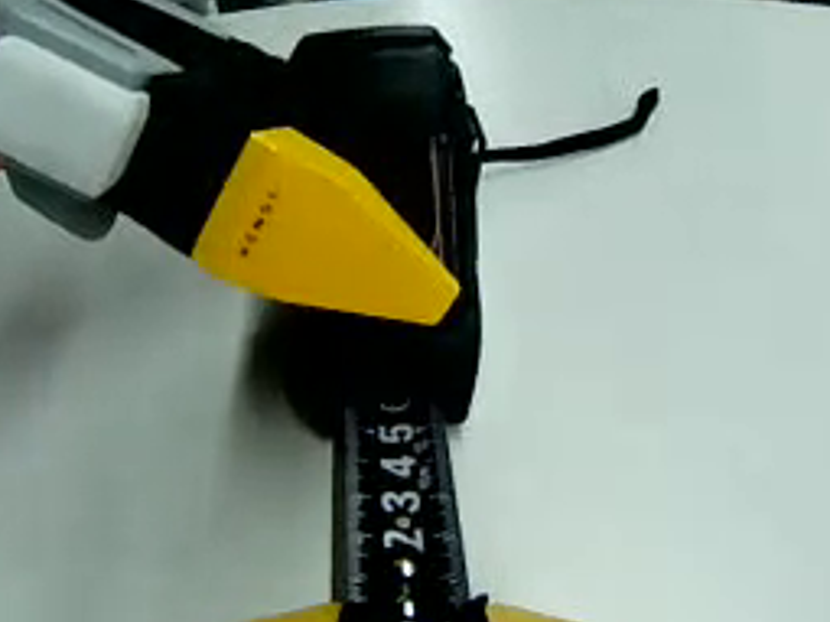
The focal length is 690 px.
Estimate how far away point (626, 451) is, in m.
0.159
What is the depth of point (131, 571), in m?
0.135
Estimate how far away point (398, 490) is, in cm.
13.9
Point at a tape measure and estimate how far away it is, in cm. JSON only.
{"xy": [401, 587], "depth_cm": 11.8}
